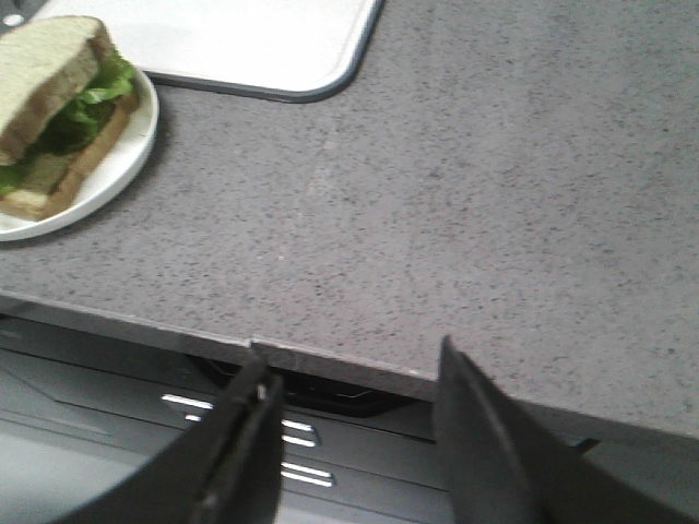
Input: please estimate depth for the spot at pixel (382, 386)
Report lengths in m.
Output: 0.311 m
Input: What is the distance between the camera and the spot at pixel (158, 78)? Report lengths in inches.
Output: 17.2 in
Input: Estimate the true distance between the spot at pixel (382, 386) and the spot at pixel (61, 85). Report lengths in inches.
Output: 11.0 in
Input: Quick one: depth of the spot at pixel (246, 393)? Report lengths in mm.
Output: 95 mm
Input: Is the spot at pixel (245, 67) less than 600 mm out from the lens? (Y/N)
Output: Y
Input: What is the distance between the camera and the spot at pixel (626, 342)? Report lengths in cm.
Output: 30.0 cm
